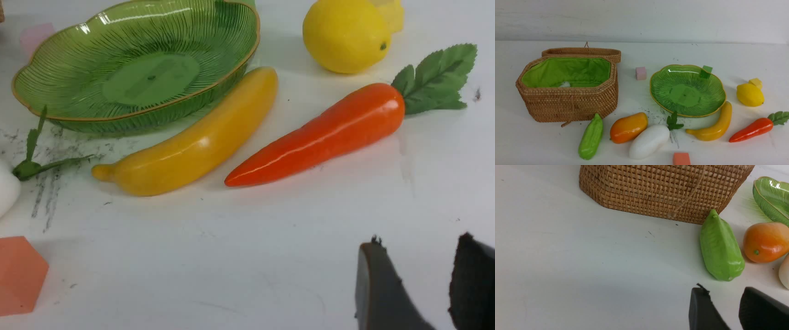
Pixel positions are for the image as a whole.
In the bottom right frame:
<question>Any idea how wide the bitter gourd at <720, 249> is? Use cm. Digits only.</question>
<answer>4.9</answer>
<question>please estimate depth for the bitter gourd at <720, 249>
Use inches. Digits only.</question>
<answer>10.7</answer>
